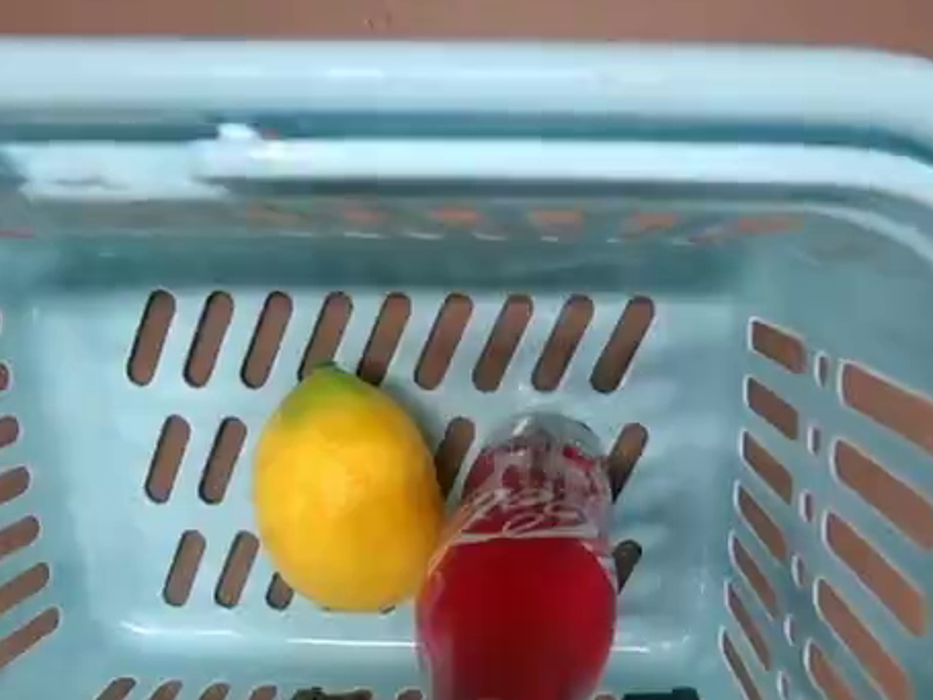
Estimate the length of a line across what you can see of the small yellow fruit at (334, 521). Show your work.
True span ≈ 7.3 cm
Endpoints: (303, 594), (389, 396)
Span in the image = √((389 − 303)² + (594 − 396)²) = 216 px
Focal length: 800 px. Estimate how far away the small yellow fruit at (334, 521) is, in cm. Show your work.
Distance from the camera = focal length × true span ÷ span in the image = 800 × 7.3 ÷ 216 = 27.0 cm
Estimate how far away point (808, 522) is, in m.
0.219
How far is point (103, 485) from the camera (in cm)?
31.1
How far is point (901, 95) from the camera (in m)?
0.100
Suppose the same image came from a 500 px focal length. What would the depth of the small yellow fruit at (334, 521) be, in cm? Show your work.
Distance from the camera = focal length × true span ÷ span in the image = 500 × 7.3 ÷ 216 = 16.9 cm
